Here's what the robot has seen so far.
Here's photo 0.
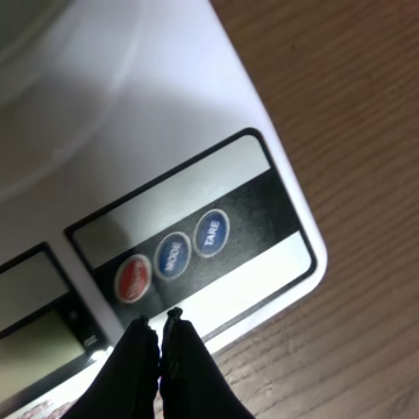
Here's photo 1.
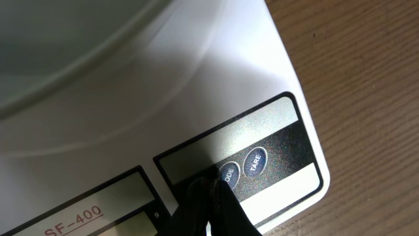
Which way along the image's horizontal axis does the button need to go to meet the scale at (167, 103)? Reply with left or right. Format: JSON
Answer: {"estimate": "left"}
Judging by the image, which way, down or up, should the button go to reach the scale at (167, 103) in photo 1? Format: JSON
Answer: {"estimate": "up"}
